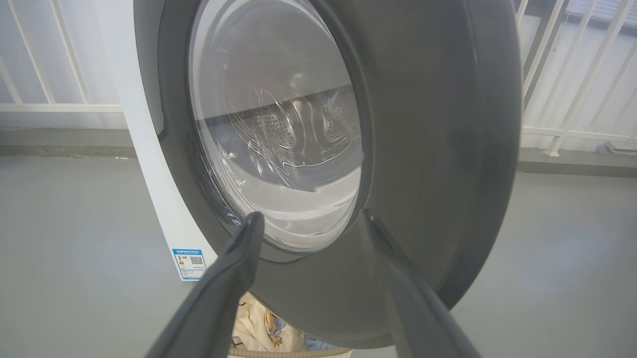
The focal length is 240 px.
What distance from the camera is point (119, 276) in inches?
24.26

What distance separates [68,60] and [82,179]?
1.617 ft

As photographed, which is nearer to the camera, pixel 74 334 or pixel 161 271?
pixel 74 334

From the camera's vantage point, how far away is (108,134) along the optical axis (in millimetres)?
1141

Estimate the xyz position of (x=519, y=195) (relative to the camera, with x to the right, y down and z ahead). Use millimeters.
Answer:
(935, 101, 1109)

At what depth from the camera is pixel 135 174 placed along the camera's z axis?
3.420 ft

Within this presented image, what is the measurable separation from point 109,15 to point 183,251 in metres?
0.47

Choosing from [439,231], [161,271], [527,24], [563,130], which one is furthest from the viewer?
[563,130]

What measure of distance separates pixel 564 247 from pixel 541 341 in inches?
18.24

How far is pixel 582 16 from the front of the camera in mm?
966

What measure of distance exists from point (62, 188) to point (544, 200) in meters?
2.04

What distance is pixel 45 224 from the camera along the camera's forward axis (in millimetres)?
738

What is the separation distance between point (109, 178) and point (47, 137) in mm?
434

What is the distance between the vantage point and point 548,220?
3.144 feet

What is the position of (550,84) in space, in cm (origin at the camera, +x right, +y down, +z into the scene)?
(111.8, -43.4, 112.4)

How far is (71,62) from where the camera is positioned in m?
0.94

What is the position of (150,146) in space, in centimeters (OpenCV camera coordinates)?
(-29.9, -4.8, 43.0)

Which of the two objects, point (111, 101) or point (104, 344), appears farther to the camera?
point (111, 101)

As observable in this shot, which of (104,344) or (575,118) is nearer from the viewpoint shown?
(104,344)

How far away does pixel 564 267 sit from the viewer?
0.73 metres

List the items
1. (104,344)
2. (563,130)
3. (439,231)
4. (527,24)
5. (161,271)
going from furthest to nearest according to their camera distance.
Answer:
1. (563,130)
2. (527,24)
3. (161,271)
4. (104,344)
5. (439,231)

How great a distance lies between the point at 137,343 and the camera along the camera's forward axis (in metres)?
0.48

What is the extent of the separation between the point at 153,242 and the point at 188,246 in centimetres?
27.3
